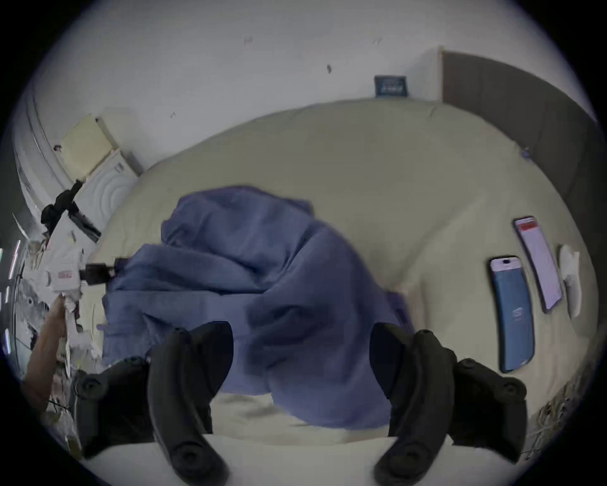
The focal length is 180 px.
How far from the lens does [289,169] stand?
329 mm

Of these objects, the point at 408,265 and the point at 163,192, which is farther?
the point at 163,192

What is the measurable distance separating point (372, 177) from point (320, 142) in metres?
0.179

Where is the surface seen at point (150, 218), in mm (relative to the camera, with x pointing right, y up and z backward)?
(-464, 74, -410)

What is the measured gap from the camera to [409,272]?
169mm

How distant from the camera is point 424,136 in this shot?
296 mm

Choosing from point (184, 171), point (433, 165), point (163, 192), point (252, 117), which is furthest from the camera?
point (252, 117)

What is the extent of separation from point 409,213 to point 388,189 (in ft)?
0.176

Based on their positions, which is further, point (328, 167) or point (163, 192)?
point (163, 192)

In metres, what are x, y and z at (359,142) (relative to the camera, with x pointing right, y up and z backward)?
(0.120, 0.215, -0.332)

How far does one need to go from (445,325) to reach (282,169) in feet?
1.165

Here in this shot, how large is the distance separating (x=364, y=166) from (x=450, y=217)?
16.2 cm

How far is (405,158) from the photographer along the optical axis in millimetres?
268

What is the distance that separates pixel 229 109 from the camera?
781mm

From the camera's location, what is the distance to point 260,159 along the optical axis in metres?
0.390

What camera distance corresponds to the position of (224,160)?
1.515 ft

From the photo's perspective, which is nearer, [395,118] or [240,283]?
[240,283]

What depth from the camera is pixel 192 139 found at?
914mm

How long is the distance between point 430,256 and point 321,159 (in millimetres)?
257

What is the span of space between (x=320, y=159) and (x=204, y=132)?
1.018 m

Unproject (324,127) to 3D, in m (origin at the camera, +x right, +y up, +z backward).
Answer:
(0.058, 0.315, -0.422)

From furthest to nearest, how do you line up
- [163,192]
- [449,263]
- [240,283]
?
1. [163,192]
2. [240,283]
3. [449,263]

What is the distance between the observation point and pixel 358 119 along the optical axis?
414 mm
